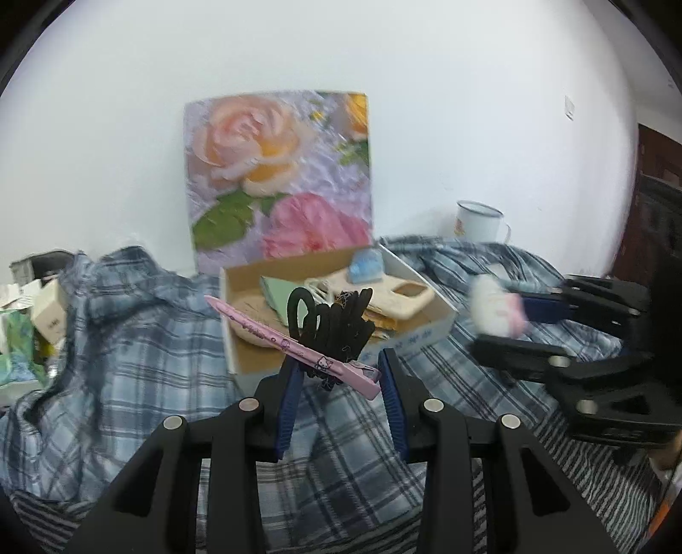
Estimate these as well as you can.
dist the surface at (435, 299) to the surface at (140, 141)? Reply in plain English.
The distance of the surface at (435, 299) from the surface at (140, 141) is about 50 cm.

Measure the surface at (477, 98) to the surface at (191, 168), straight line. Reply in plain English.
The distance from the surface at (477, 98) to the surface at (191, 168) is 63 cm.

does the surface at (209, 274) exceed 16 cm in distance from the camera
Yep

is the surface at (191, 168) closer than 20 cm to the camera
Nope

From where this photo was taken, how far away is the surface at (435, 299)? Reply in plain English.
The image puts the surface at (435, 299) at a depth of 30 cm.

